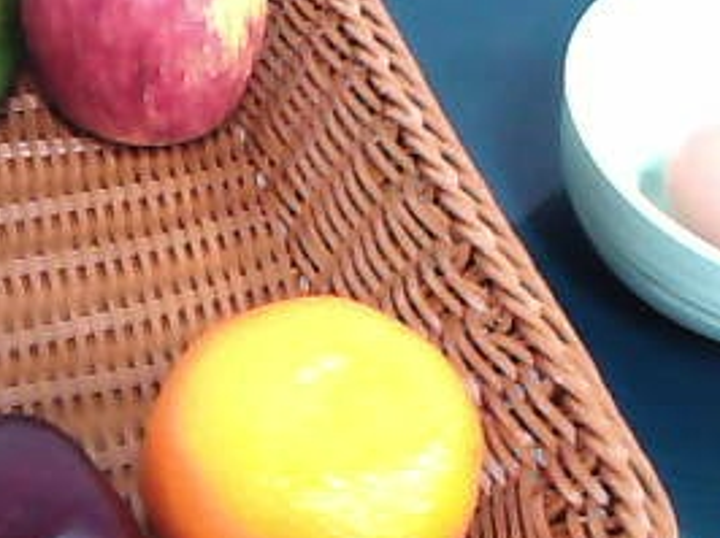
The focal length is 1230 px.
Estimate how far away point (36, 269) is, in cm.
34.7
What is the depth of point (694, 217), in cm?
35.9
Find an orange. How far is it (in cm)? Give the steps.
Position in the image: (315, 447)
Opposite edges: (154, 407), (473, 513)
Apparent size = sqrt((473 - 154)^2 + (513 - 407)^2) = 336 px
Actual size ≈ 7.3 cm
Depth = focal length * actual size / apparent size = 1230 * 7.3 / 336 = 26.7 cm
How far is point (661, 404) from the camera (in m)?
0.351
